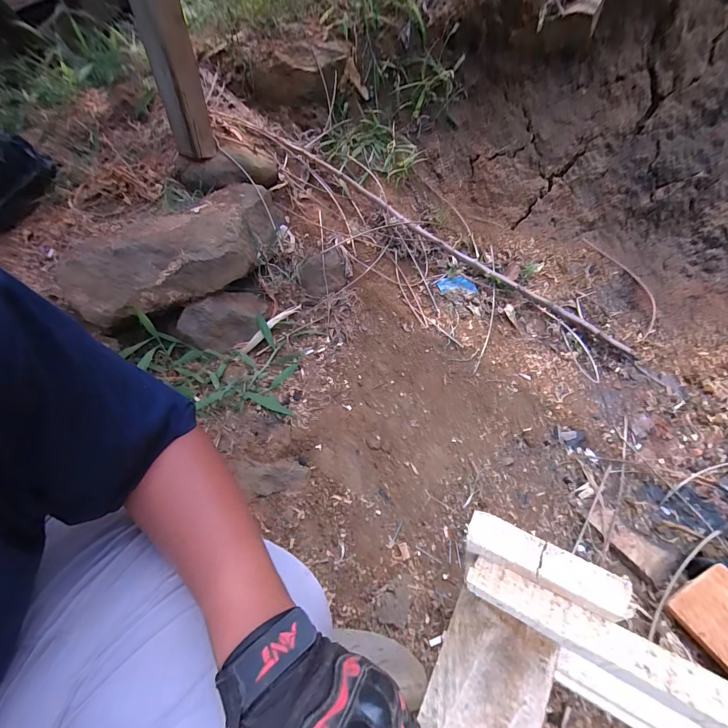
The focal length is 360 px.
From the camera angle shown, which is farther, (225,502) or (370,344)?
(370,344)

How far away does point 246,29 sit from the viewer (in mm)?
1099

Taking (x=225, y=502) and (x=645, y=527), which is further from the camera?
(x=645, y=527)

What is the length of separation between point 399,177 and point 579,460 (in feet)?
2.692

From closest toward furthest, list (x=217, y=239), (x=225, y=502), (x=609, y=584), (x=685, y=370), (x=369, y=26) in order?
(x=609, y=584) → (x=225, y=502) → (x=217, y=239) → (x=685, y=370) → (x=369, y=26)

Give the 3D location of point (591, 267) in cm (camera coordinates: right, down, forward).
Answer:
(55.4, -23.4, 87.0)

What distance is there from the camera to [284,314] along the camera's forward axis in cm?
76.6

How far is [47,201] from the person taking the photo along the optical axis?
0.901 metres

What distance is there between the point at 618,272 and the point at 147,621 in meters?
1.070

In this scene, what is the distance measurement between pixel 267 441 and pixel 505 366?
500 millimetres

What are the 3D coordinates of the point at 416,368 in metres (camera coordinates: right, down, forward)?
(0.107, 0.009, 0.725)

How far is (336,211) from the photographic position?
881 mm

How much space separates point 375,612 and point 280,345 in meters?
0.496

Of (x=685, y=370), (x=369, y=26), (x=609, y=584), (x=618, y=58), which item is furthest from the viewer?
(x=369, y=26)

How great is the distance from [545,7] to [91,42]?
1.728 m

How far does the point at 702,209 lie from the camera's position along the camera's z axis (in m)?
0.834

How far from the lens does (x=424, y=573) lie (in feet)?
1.770

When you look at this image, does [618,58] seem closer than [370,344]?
No

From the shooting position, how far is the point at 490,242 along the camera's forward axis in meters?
0.927

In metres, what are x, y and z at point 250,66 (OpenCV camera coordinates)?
(-0.325, -0.851, 1.021)

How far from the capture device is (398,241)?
851 mm

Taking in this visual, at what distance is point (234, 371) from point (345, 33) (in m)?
1.091

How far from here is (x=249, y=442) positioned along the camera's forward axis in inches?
24.26
